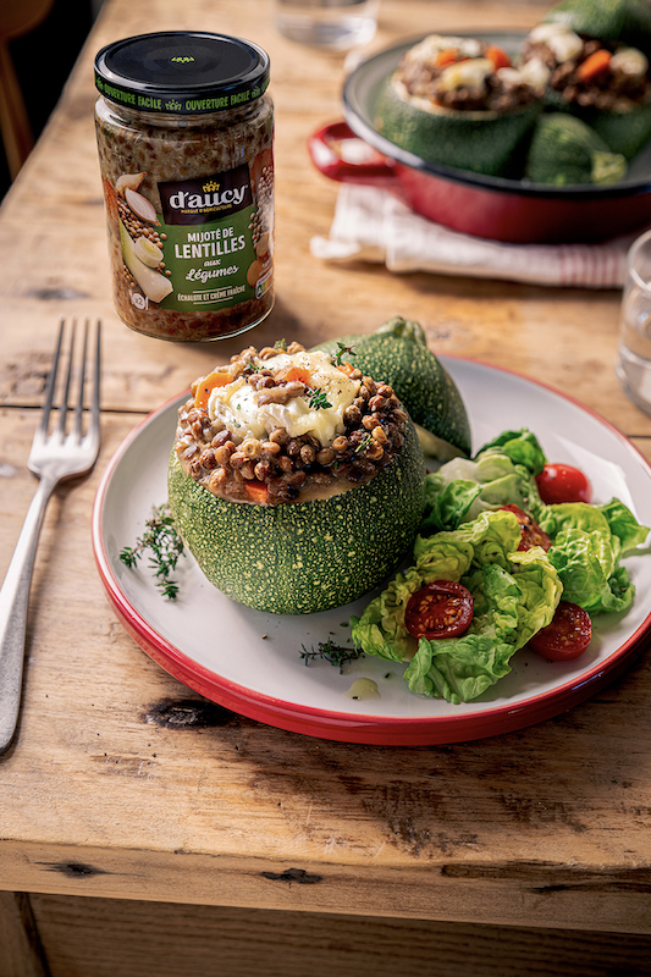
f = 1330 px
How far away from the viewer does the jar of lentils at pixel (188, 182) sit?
21.9 in
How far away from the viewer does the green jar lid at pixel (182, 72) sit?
21.7 in
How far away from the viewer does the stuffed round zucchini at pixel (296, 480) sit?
23.5 in
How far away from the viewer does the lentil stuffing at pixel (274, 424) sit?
23.9 in
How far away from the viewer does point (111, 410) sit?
31.8 in
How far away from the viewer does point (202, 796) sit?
23.2 in
